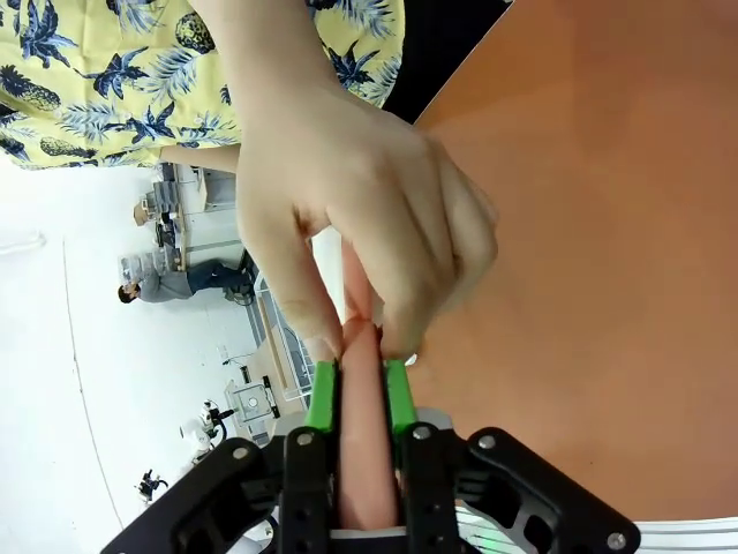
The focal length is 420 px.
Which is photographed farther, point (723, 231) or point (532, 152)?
point (532, 152)

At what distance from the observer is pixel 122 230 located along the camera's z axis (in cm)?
517.1

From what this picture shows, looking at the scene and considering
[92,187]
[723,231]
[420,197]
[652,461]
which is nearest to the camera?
[420,197]

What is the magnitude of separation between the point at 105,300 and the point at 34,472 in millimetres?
2562

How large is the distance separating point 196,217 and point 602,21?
15.990 feet

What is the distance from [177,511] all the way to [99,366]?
568.7 centimetres

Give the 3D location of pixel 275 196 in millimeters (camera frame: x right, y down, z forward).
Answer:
(-47, -43, 201)

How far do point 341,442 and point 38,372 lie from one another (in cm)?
594.4

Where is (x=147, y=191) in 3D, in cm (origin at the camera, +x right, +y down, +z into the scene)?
(-319.9, -133.2, 529.4)

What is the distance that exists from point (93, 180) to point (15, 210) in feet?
4.103

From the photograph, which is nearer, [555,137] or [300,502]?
[300,502]

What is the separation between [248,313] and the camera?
18.583ft

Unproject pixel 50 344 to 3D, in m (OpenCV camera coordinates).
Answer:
(-4.188, 0.791, 4.276)

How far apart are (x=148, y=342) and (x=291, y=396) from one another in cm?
389.2

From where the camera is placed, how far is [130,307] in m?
4.941

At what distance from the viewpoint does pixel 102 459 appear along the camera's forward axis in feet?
13.531

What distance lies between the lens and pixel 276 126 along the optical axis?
0.659ft

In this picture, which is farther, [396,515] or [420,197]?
[420,197]

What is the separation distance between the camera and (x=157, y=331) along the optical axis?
5017 mm

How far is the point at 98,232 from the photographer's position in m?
4.991

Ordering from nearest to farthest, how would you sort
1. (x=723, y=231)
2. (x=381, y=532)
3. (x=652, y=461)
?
(x=381, y=532)
(x=723, y=231)
(x=652, y=461)

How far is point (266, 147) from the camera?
0.202 metres

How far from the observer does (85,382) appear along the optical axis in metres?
4.356
